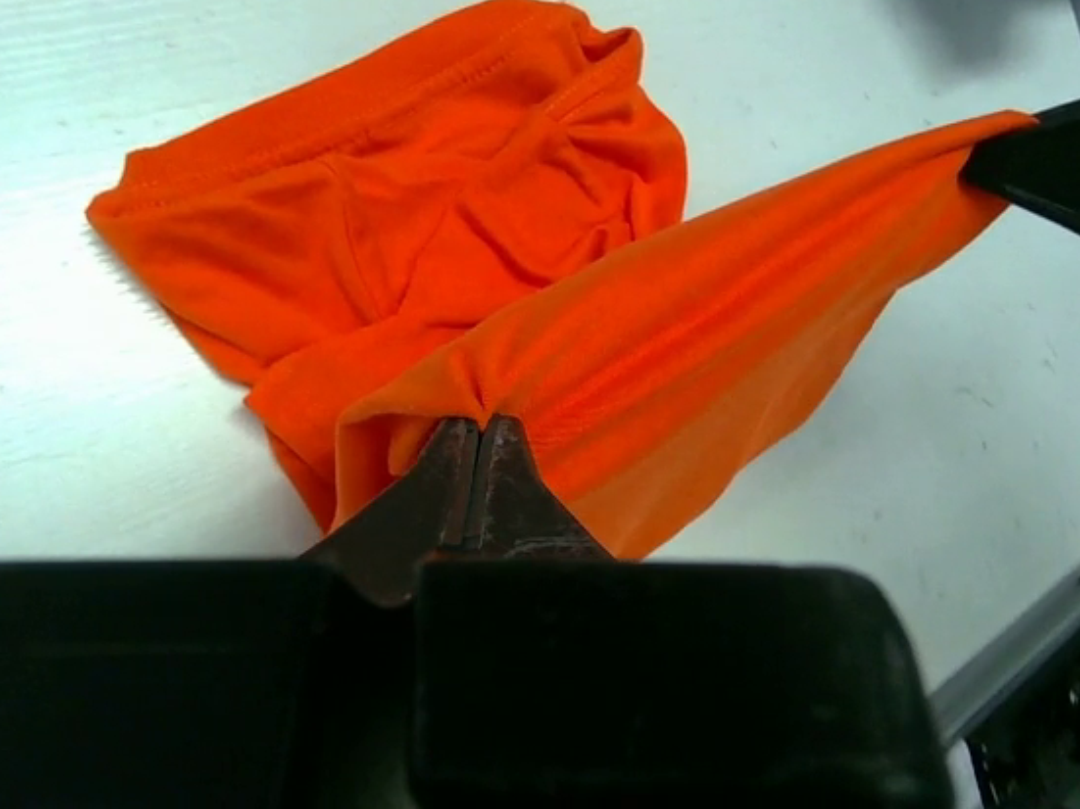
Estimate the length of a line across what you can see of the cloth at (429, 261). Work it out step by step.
True size ≈ 24.5 cm
Edge pixels: (118, 187), (845, 361)
Apparent size = √((845 - 118)² + (361 - 187)²) = 748 px
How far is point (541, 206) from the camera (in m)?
0.325
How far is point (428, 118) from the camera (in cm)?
30.9
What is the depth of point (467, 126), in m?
0.317
